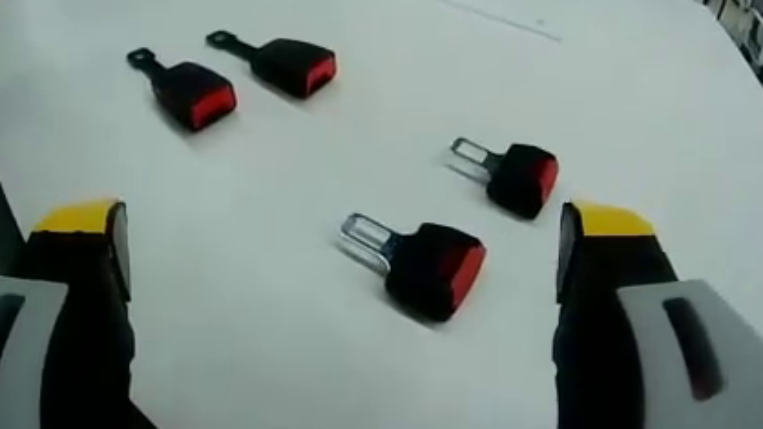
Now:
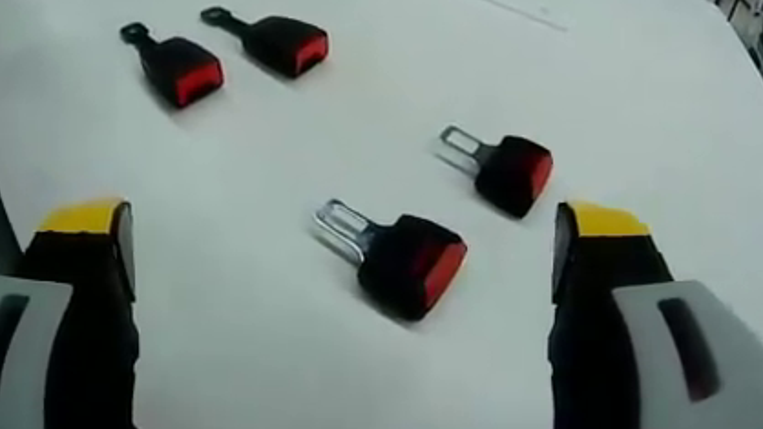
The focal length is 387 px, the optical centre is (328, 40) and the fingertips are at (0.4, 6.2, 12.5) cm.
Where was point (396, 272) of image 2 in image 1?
[421, 277]
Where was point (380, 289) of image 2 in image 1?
[406, 294]
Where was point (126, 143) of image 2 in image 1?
[143, 168]
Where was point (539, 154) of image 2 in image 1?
[545, 159]
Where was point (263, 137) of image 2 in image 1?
[280, 157]
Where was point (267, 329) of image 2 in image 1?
[300, 339]
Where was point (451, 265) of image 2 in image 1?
[473, 268]
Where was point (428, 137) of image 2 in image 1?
[438, 149]
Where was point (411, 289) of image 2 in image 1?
[438, 292]
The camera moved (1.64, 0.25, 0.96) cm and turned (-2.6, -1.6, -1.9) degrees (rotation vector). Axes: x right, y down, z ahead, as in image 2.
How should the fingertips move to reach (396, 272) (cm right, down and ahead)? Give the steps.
In image 1: (421, 277)
Lens distortion: too large to triangulate
Estimated depth ≈ 17.0 cm
Right of the camera ≈ 3.4 cm
Down from the camera ≈ 11.9 cm
Offset = (right, down, depth) - fingertips = (3.4, 11.9, 17.0) - (0.4, 6.2, 12.5) = (3.0, 5.7, 4.5) cm
Is that point where the fingertips would close? no
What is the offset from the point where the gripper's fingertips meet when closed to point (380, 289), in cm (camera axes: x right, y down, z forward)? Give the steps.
In image 1: (406, 294)
Lens distortion: too large to triangulate
Estimated depth ≈ 17.3 cm
Right of the camera ≈ 2.7 cm
Down from the camera ≈ 13.2 cm
Offset = (right, down, depth) - fingertips = (2.7, 13.2, 17.3) - (0.4, 6.2, 12.5) = (2.3, 7.0, 4.8) cm
Is that point where the fingertips would close? no
